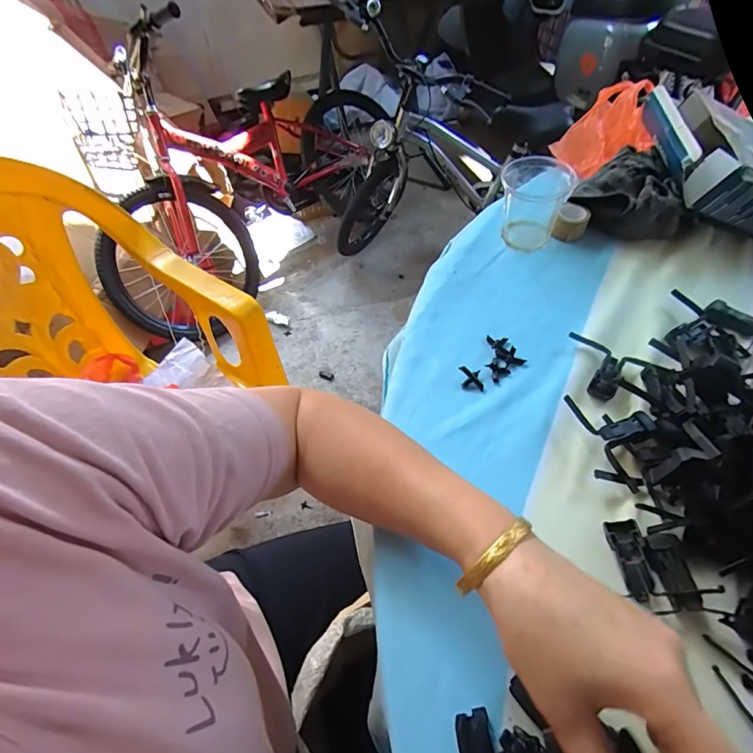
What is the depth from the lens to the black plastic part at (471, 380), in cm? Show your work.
Edge pixels: (464, 365), (464, 389)
Actual size parallel to the image plane ≈ 2.1 cm
Size in pixels = 389 - 365 = 24 px
Focal length ≈ 430 px
Depth = focal length · actual size / size in pixels = 430 · 2.1 / 24 = 37.6 cm
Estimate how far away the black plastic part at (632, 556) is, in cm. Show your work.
Edge pixels: (614, 521), (647, 602)
Actual size parallel to the image plane ≈ 5.7 cm
Size in pixels = √((647 - 614)² + (602 - 521)²) = 87 px
Depth = focal length · actual size / size in pixels = 430 · 5.7 / 87 = 28.2 cm
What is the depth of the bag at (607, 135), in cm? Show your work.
Edge pixels: (550, 151), (652, 83)
Actual size parallel to the image plane ≈ 15.6 cm
Size in pixels = √((652 - 550)² + (151 - 83)²) = 123 px
Depth = focal length · actual size / size in pixels = 430 · 15.6 / 123 = 54.5 cm
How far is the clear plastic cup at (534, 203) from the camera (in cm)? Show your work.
Edge pixels: (532, 155), (532, 251)
Actual size parallel to the image plane ≈ 10.3 cm
Size in pixels = 251 - 155 = 96 px
Depth = focal length · actual size / size in pixels = 430 · 10.3 / 96 = 46.1 cm
